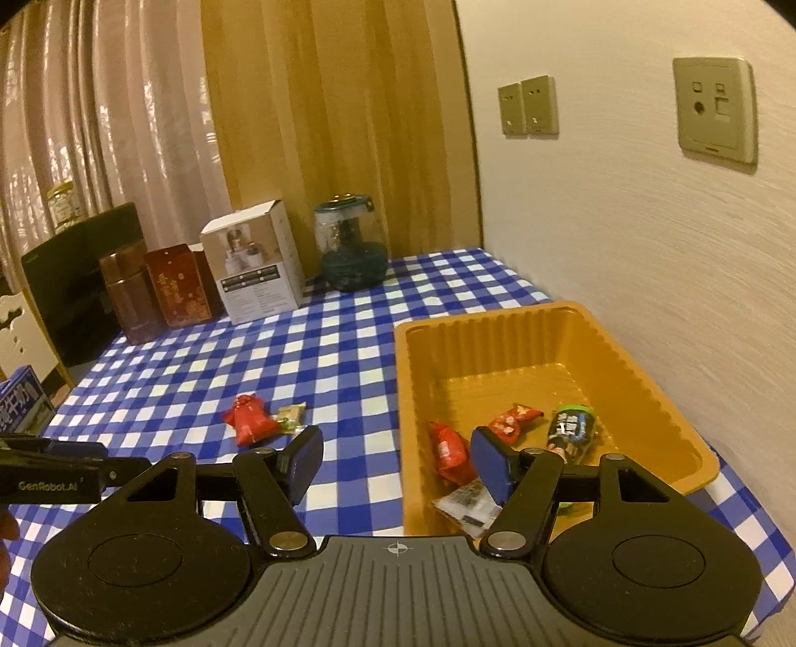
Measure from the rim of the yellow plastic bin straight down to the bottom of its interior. 2.6 in
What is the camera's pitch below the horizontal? 28°
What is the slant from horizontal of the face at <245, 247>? 89°
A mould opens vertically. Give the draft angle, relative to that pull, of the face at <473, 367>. 17°
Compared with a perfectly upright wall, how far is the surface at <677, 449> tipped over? 9°
